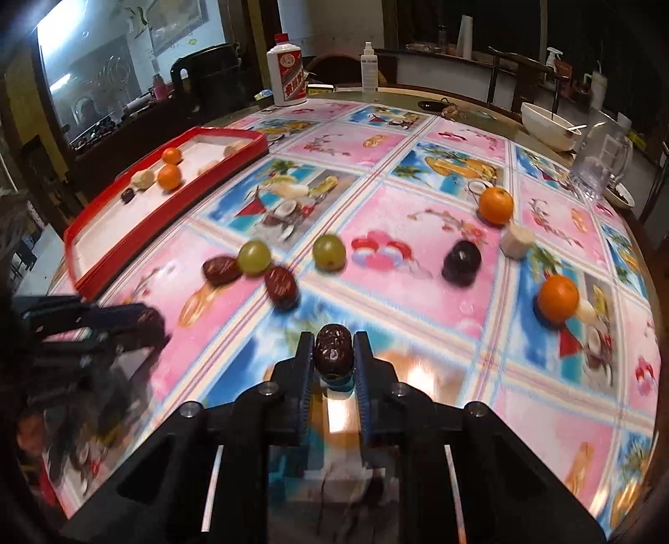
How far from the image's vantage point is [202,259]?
0.199 m

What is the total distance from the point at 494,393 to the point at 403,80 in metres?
1.695

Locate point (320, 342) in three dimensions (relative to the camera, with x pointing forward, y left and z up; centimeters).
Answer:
(11.3, 0.5, -3.0)

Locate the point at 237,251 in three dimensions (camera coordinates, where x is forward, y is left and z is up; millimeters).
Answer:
(201, 78, 20)

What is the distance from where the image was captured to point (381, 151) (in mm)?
293

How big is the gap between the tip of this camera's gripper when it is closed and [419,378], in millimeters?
52

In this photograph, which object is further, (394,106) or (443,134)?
(394,106)

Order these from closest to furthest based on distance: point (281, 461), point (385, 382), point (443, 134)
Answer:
point (385, 382) < point (281, 461) < point (443, 134)

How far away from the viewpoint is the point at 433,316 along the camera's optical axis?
6.01 inches

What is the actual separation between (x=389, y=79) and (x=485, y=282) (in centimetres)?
166.1

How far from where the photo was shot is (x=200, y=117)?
543mm

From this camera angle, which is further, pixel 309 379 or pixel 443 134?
pixel 443 134

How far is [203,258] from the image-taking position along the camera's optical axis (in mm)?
199

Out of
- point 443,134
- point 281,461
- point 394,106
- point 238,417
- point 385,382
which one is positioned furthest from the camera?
point 394,106

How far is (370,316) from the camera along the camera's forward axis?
15.7 cm

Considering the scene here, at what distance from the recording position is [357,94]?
52.7cm

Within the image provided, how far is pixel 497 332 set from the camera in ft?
0.459

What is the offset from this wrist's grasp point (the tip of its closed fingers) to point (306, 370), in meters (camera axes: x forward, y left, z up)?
(-0.043, 0.010, 0.003)

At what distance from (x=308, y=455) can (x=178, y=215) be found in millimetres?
263

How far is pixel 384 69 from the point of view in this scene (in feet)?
3.964

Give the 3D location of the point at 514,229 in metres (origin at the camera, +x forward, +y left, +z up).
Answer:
(0.164, -0.144, 0.036)

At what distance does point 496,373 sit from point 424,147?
0.961 feet

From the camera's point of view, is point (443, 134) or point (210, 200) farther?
point (443, 134)

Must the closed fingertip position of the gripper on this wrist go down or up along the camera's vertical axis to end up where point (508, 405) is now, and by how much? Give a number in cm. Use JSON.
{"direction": "down", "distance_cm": 4.0}

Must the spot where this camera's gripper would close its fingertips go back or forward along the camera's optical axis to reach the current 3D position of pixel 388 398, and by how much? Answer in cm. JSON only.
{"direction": "back", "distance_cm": 5.9}

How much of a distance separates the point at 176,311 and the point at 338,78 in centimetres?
188.0

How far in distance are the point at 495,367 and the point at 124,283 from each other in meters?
0.313
